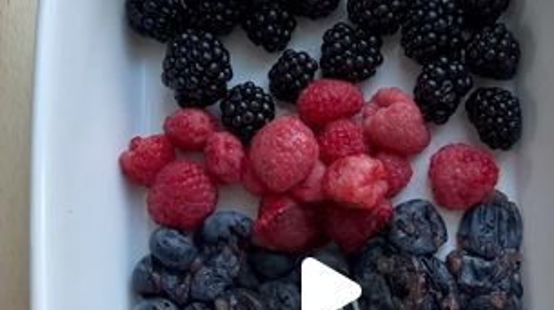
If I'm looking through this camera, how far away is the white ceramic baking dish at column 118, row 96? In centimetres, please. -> 59.3 cm
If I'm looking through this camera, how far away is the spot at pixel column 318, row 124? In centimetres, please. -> 58.7 cm
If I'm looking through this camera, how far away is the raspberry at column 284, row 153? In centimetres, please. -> 57.0 cm
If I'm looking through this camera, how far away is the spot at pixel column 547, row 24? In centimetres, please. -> 57.8 cm
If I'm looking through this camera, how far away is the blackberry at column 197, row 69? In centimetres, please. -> 58.1 cm
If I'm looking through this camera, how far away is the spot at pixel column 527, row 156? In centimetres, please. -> 59.4 cm
